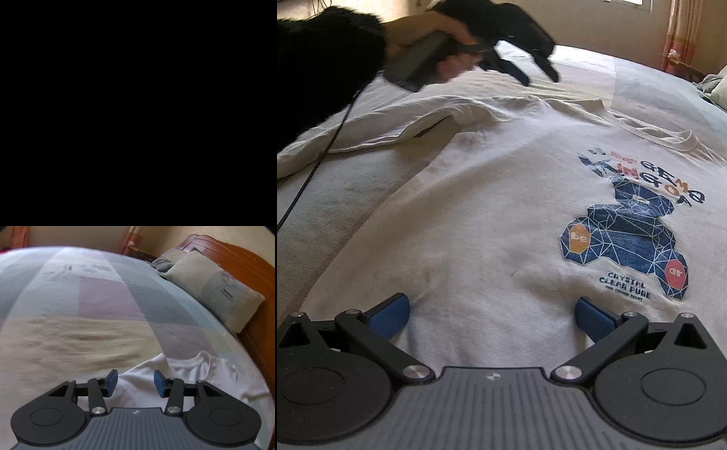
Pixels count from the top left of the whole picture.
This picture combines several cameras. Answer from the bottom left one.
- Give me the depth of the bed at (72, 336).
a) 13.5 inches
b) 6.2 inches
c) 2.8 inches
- b)
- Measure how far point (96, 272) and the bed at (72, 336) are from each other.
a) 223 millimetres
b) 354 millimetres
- a)
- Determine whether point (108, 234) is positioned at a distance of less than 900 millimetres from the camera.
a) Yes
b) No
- b)
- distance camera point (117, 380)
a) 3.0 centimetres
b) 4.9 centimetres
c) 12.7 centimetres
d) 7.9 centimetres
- c)
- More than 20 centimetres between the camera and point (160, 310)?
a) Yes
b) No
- a)
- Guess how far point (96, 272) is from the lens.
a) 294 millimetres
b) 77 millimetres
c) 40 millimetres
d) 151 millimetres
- a)
